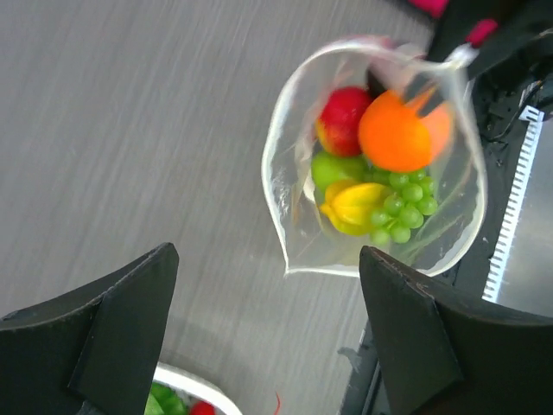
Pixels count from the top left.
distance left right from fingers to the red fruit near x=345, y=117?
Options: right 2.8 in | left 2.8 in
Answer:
right 2.8 in
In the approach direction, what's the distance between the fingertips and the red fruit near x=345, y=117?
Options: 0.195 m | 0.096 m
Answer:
0.195 m
